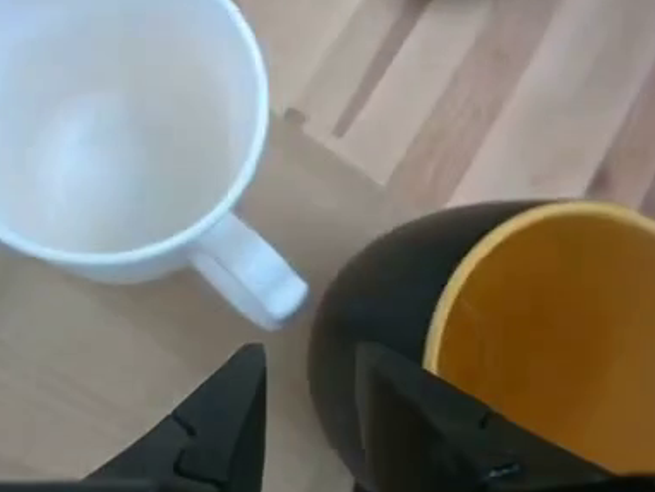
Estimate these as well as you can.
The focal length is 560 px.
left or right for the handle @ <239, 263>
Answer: left
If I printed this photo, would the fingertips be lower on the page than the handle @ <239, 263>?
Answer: yes
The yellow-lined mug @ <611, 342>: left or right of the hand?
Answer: right
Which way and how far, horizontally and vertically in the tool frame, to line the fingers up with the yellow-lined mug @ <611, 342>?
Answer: 0.099 m right / 0.027 m down
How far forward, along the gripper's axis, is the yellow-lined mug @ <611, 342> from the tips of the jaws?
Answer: about 0.057 m
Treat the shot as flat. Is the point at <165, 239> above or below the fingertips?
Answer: above
